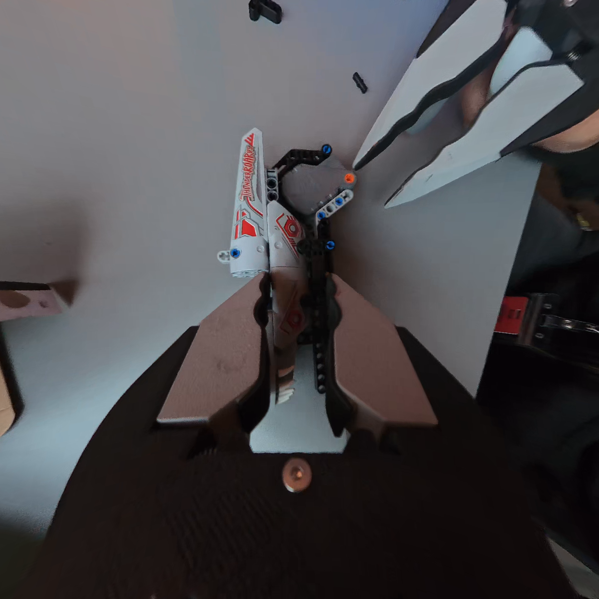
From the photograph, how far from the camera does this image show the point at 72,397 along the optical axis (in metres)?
0.174

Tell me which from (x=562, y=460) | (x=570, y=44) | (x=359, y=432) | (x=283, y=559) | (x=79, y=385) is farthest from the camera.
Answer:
(x=562, y=460)

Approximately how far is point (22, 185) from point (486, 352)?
38.4 cm

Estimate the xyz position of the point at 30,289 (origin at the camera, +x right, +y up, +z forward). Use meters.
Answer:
(-0.167, 0.007, 0.156)

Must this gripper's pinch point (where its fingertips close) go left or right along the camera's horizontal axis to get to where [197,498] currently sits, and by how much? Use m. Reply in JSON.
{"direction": "left", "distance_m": 0.019}

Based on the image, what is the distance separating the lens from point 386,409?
2.60 inches

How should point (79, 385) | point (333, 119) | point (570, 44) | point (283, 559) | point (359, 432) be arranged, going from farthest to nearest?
point (333, 119) > point (79, 385) > point (570, 44) > point (359, 432) > point (283, 559)

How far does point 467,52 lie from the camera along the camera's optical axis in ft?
0.448

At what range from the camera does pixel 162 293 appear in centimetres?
18.5

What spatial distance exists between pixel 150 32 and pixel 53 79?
7.7cm

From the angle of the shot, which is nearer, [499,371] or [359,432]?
[359,432]

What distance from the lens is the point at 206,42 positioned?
0.637ft

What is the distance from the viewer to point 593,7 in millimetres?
115

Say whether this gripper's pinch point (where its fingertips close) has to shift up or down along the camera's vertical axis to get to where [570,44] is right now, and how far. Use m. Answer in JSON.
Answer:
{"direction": "up", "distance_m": 0.110}

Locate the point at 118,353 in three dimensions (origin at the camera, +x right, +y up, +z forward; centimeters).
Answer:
(-13.0, -3.9, 18.0)

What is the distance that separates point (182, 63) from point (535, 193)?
45.8 centimetres

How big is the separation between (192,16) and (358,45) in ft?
0.439

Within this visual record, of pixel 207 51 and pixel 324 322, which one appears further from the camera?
pixel 207 51

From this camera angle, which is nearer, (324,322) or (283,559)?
(283,559)

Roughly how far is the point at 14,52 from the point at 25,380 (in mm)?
226

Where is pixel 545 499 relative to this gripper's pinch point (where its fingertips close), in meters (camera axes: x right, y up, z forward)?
(0.250, -0.219, 0.104)

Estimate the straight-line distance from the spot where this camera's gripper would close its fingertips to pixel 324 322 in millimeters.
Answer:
33

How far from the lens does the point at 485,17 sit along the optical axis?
131 millimetres

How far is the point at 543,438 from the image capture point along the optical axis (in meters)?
0.255

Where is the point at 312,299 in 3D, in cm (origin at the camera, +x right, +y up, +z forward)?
(0.7, 0.0, 14.8)

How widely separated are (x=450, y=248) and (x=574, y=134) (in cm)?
9.6

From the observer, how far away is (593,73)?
0.394ft
